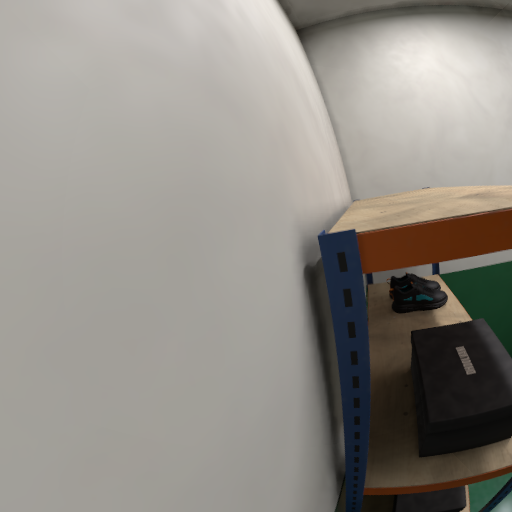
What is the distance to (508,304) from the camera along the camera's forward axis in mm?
1131

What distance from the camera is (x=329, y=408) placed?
288 millimetres

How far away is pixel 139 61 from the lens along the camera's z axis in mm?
79

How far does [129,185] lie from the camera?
0.250 ft

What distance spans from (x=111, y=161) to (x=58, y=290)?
0.05 metres

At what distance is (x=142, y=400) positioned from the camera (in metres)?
0.07

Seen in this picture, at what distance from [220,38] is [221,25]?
0.101ft

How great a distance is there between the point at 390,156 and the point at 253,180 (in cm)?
156.8

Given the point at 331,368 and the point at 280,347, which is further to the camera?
the point at 331,368

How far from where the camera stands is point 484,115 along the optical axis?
3.099 feet

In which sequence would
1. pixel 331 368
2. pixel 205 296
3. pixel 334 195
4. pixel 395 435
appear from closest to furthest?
1. pixel 205 296
2. pixel 331 368
3. pixel 395 435
4. pixel 334 195

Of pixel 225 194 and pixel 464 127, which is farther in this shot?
pixel 464 127

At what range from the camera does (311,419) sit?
21.4 centimetres

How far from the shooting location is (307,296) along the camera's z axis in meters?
0.24

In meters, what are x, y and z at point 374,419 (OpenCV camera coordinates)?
(0.295, 0.407, 0.471)

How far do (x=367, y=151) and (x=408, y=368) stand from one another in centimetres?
131.8

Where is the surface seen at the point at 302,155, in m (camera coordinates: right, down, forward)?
(0.068, -0.148, 0.338)

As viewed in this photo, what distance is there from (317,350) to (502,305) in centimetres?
200.9

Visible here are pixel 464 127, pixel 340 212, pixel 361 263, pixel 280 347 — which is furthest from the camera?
pixel 464 127

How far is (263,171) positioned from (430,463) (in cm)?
61.0

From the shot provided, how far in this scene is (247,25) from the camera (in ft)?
0.77

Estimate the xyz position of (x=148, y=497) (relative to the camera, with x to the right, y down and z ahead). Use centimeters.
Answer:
(-3.8, 8.6, 5.2)

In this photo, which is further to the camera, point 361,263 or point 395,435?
point 395,435
